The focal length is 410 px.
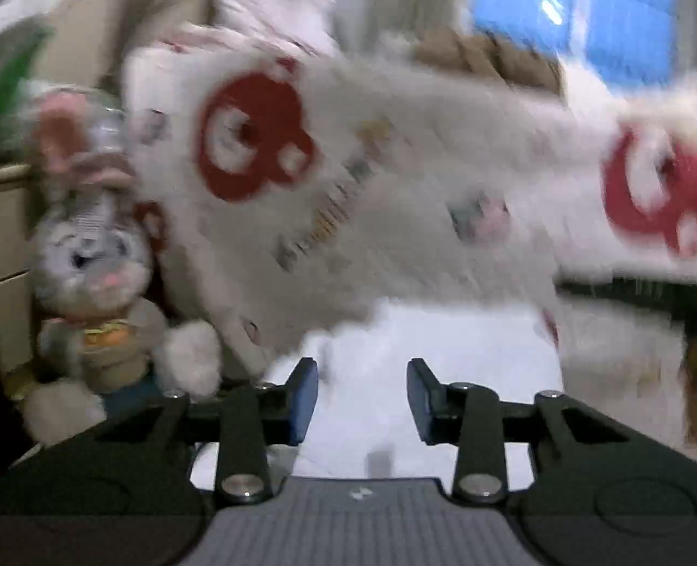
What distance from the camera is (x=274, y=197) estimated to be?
1.887 feet

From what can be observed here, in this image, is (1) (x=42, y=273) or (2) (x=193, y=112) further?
(2) (x=193, y=112)

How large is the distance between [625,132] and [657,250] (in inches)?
6.45

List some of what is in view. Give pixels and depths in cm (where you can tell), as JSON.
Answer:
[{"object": "blue-lit window", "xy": [572, 8]}, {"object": "grey plush rabbit", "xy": [94, 275], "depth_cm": 43.4}, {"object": "white fleecy garment", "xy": [454, 354]}]

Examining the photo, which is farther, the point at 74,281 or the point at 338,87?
the point at 338,87

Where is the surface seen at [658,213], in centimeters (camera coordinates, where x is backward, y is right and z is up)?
(-41.8, 41.3, 9.2)

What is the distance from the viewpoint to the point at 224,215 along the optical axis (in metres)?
0.59

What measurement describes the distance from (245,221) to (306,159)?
0.13m

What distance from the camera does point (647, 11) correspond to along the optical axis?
1.62 meters

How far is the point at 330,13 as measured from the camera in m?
1.39

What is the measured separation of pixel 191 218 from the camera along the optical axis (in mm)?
595

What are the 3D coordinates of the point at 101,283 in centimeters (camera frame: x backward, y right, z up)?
(-43.8, -30.7, -0.2)

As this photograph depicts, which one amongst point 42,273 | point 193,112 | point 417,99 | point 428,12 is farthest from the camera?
point 428,12

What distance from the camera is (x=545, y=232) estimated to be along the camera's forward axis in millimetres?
472

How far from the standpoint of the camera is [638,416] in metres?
0.48

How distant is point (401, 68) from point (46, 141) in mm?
502

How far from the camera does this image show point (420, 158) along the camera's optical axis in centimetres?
51.4

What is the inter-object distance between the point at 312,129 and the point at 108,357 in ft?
1.36
